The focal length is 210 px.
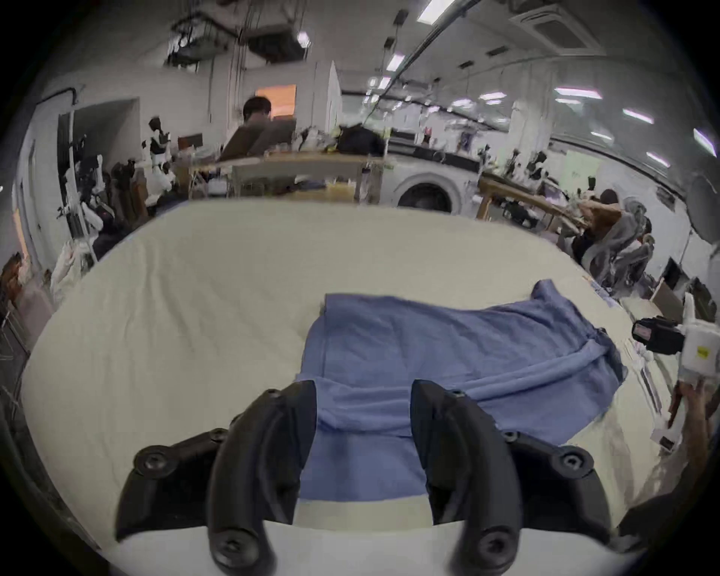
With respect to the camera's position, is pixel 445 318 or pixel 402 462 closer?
pixel 402 462

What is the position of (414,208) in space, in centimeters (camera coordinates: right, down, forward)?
(32.7, -48.3, 119.9)

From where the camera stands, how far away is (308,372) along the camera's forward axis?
9.49 inches

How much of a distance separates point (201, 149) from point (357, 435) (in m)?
5.80

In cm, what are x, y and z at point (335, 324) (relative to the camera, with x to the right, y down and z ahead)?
(-3.5, 4.9, 29.1)

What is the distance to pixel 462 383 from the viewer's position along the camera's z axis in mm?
236

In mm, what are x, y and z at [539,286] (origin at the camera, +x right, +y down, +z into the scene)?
(401, -5, 368)

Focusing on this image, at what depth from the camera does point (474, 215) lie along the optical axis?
1232 millimetres

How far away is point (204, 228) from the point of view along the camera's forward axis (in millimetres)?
540

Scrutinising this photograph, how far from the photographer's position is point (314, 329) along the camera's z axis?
28.7 centimetres

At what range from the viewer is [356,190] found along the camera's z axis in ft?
3.94

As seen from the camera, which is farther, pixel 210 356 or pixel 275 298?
pixel 275 298

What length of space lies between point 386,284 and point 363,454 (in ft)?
0.95

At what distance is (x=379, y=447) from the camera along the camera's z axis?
18.0 centimetres

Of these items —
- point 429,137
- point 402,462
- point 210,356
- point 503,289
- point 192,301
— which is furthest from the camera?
point 429,137

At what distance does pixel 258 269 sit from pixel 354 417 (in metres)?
0.33

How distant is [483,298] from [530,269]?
338mm

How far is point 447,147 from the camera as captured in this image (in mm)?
1035

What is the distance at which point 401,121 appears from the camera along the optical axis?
5.77 meters

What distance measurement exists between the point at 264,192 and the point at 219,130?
456.6 cm

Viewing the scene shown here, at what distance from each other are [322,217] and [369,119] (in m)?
7.47

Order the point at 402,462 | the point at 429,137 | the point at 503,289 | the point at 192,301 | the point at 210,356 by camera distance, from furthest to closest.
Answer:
the point at 429,137 → the point at 503,289 → the point at 192,301 → the point at 210,356 → the point at 402,462

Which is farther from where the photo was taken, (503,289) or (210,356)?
(503,289)
